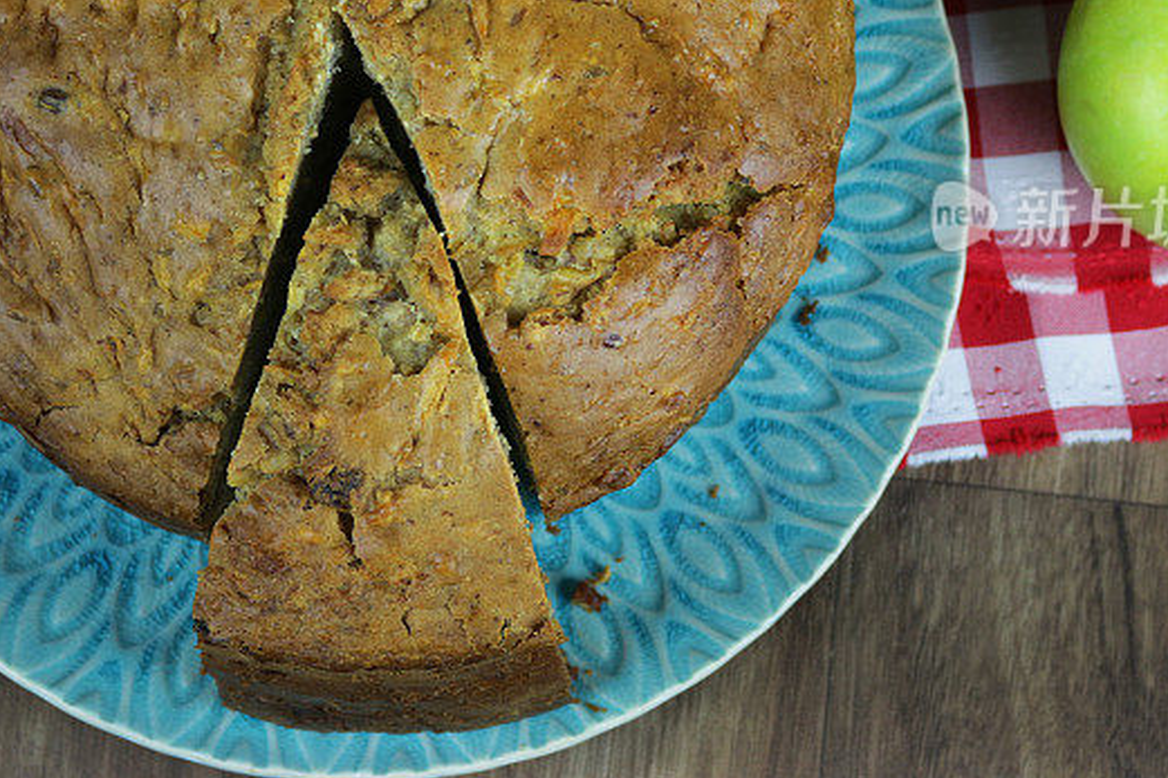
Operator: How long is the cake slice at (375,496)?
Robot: 120 millimeters
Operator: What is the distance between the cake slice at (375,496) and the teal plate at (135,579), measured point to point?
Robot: 111 millimeters
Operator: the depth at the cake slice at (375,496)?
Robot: 407 millimeters
